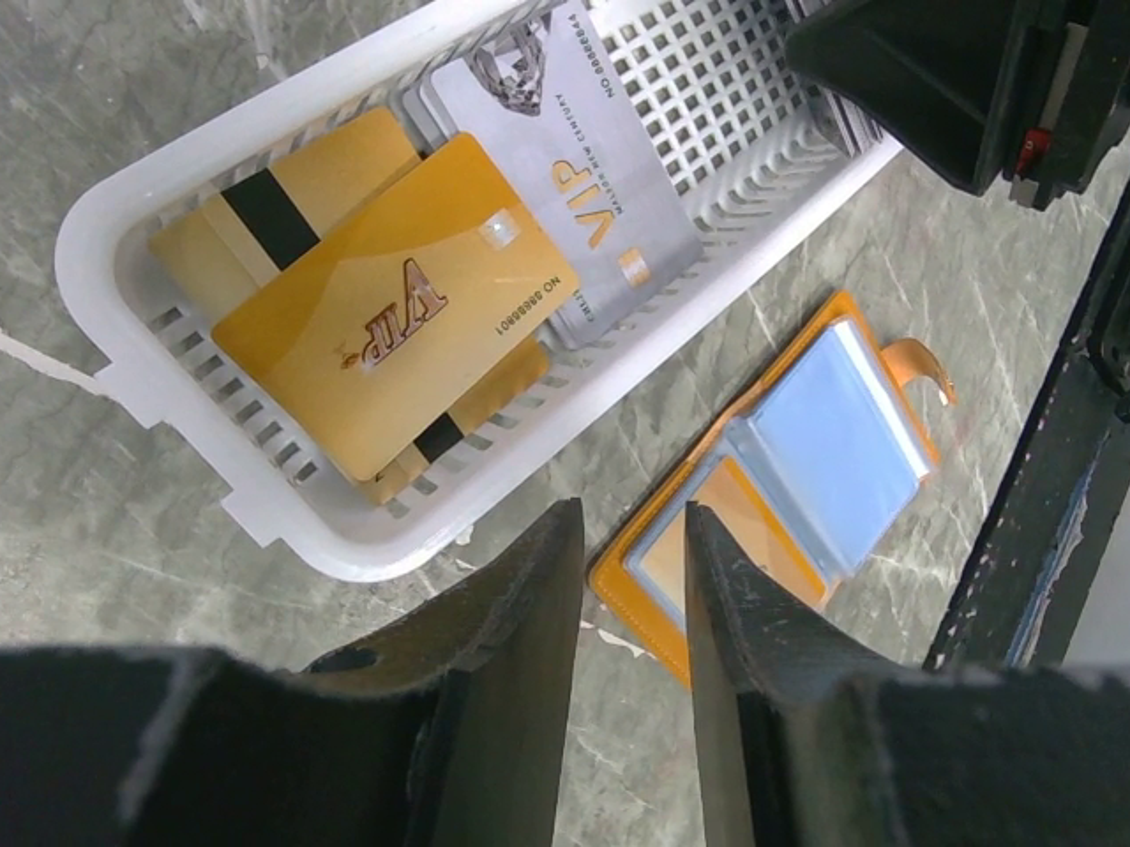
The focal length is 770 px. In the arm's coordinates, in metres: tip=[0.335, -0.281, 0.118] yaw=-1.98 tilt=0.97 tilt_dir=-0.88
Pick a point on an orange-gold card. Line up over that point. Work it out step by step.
Orange-gold card: pixel (371, 334)
Going straight down, the gripper lands at: (507, 479)
Offset right in the image ≈ -0.030 m
Offset up in the image ≈ 0.038 m
Image right, in the arm's axes = (cos(yaw), sin(yaw)) = (cos(-1.98), sin(-1.98)) = (-0.398, -0.917)
Image up, in the arm's axes = (-sin(yaw), cos(yaw)) = (0.917, -0.398)
Move = offset right × image right + offset up × image up = -0.030 × (-0.398, -0.917) + 0.038 × (0.917, -0.398) = (0.047, 0.012) m
Target = tip + move = (0.335, -0.281) + (0.047, 0.012) = (0.382, -0.269) m
Length of the move = √(0.047² + 0.012²) = 0.049 m
Lined up before moving (within 0.02 m)? 0.049 ≥ 0.02, so no
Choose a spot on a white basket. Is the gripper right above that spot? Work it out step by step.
White basket: pixel (761, 177)
Going straight down, the gripper lands at: (507, 479)
Offset right in the image ≈ 0.115 m
Offset up in the image ≈ 0.104 m
Image right, in the arm's axes = (cos(yaw), sin(yaw)) = (cos(-1.98), sin(-1.98)) = (-0.398, -0.917)
Image up, in the arm's axes = (-sin(yaw), cos(yaw)) = (0.917, -0.398)
Move = offset right × image right + offset up × image up = 0.115 × (-0.398, -0.917) + 0.104 × (0.917, -0.398) = (0.050, -0.147) m
Target = tip + move = (0.335, -0.281) + (0.050, -0.147) = (0.385, -0.428) m
Length of the move = √(0.050² + (-0.147)²) = 0.155 m
Lined up (within 0.02 m)? 0.155 ≥ 0.02, so no
